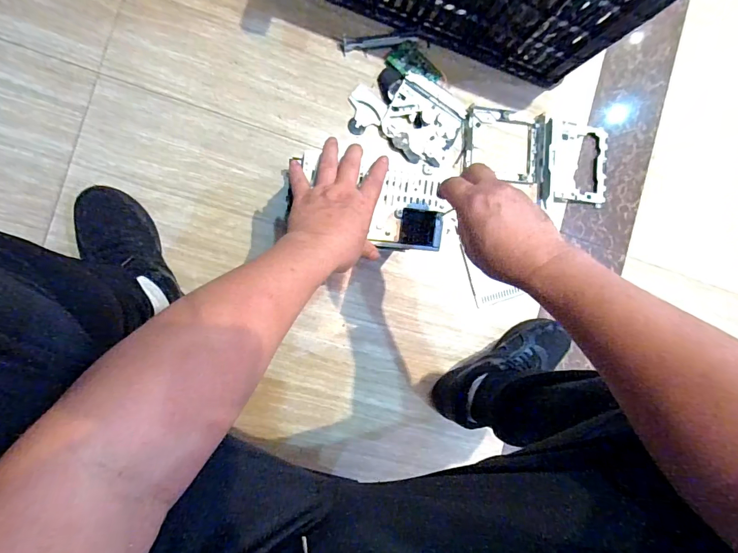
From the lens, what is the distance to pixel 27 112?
60.9cm

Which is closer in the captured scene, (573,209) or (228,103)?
(228,103)

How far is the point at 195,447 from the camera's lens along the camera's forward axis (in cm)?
23.0

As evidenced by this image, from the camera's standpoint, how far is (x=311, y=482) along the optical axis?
0.342 meters

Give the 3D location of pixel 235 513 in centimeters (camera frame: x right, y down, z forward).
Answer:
(-10.2, 18.1, 30.4)

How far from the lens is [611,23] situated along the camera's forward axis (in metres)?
0.567

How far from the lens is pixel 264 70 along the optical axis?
2.140 ft

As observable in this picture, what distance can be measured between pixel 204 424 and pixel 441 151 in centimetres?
60.0

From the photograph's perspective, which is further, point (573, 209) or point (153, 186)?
point (573, 209)

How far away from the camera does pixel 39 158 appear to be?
23.73 inches

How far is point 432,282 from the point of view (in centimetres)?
69.6

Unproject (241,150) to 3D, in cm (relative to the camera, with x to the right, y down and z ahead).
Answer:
(-20.7, -20.3, 64.4)

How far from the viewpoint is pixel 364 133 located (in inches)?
26.67

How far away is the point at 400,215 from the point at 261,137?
30.5cm

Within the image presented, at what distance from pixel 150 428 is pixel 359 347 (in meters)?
0.486

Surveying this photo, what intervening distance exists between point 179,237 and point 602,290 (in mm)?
582

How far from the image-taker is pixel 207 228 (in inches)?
25.02

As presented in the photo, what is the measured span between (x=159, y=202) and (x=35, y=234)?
0.588 feet

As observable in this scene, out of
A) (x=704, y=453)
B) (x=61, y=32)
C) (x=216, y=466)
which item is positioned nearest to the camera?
(x=704, y=453)

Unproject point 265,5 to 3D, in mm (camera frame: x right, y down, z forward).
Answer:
(-169, -446, 654)

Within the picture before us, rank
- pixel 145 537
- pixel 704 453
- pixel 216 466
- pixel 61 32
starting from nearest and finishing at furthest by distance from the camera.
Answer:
pixel 145 537 < pixel 704 453 < pixel 216 466 < pixel 61 32

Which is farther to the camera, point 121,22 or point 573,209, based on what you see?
point 573,209

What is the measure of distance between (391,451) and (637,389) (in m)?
0.488
